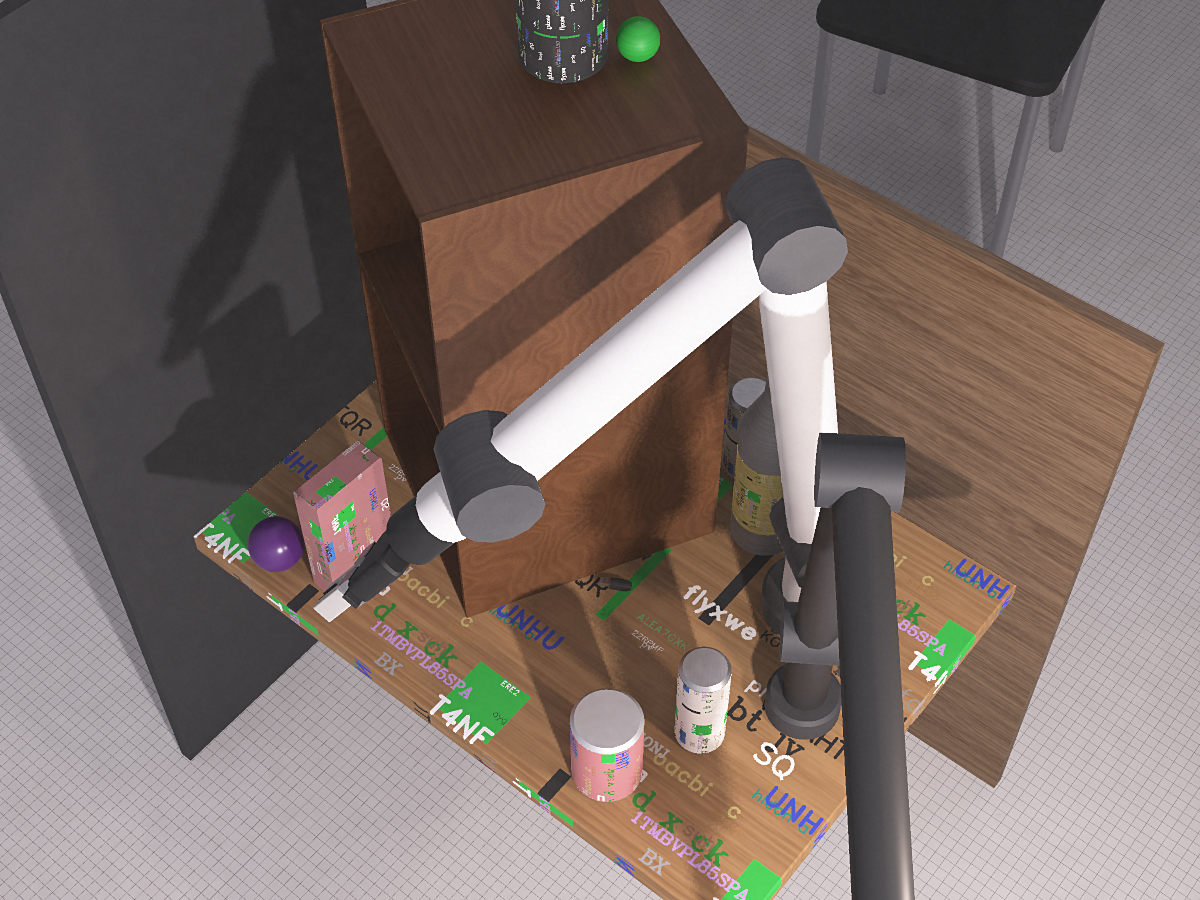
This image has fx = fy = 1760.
From the lens, the plug is about 2.0 m away.
The vector from the can at (607, 744) to the ball at (276, 544) has a length of 0.5 m.
Straight-line distance, the plug at (616, 583) to the box at (342, 511): 0.3 m.
